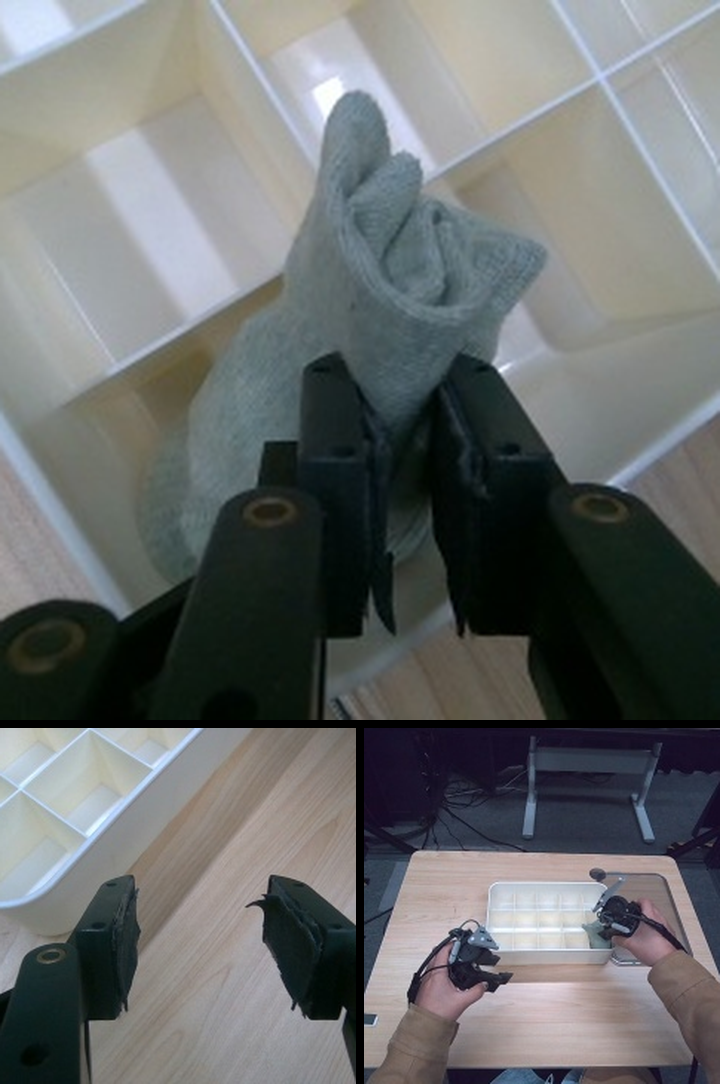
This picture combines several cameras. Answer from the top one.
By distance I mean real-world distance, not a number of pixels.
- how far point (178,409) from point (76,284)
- About 40 millimetres
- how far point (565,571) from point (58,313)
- About 137 millimetres
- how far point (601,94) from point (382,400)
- About 94 millimetres
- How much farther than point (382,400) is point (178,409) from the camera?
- About 73 millimetres
